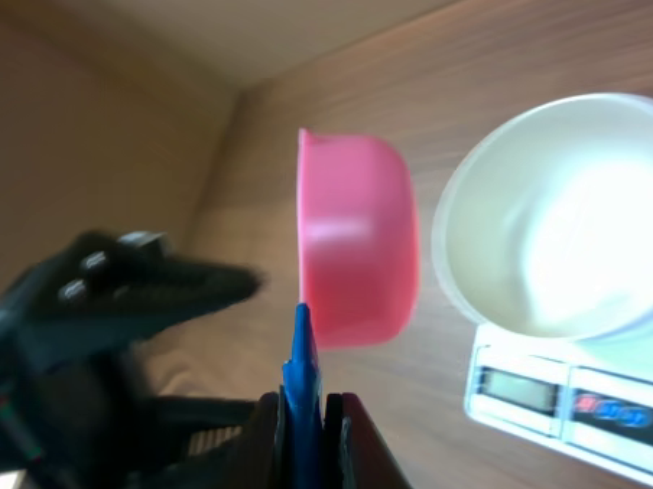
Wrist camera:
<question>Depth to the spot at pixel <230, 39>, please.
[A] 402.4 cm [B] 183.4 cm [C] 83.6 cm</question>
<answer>C</answer>
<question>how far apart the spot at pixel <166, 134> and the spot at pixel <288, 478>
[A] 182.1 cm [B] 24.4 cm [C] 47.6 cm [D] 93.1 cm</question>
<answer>D</answer>
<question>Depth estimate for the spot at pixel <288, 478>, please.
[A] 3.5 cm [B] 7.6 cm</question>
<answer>B</answer>
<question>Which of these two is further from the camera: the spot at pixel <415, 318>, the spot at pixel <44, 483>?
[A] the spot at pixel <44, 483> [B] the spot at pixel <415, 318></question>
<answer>B</answer>
